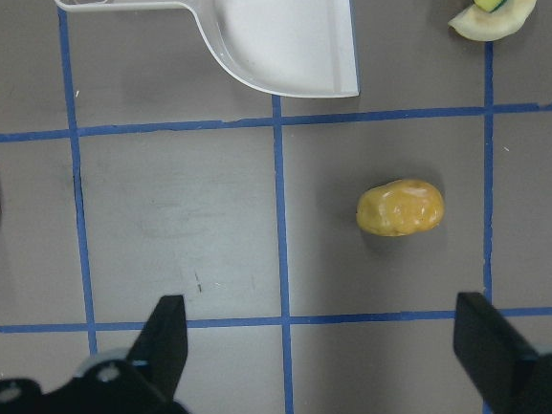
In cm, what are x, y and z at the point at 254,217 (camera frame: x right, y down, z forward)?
(-2.5, 1.2, 52.5)

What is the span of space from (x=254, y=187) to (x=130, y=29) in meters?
0.23

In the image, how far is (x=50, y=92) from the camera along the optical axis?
52.7 centimetres

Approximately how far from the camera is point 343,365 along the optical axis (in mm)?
524

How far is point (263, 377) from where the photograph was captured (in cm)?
52.8

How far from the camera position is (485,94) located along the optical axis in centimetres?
50.2

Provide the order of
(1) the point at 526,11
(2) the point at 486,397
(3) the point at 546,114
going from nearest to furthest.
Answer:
(2) the point at 486,397
(1) the point at 526,11
(3) the point at 546,114

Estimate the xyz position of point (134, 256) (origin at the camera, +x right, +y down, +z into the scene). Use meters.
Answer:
(-0.169, 0.060, 0.533)

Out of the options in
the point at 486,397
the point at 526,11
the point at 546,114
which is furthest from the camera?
the point at 546,114

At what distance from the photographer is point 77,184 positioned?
53.2cm

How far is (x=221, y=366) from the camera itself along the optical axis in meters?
0.53

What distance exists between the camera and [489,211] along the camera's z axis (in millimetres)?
510

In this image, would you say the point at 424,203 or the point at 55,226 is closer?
the point at 424,203

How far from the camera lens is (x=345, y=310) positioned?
1.714 feet

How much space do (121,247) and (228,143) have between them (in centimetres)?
17.9

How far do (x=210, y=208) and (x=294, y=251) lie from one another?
4.38 inches

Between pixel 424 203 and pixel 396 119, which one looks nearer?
pixel 424 203

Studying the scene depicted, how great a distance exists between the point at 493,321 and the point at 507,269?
44.5 centimetres

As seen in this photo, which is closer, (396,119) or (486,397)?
(486,397)

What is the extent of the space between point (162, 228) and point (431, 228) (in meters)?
0.31

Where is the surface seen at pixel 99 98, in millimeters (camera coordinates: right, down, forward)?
(-208, -129, 525)

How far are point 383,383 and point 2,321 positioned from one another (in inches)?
18.32

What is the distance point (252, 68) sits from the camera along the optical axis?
498mm
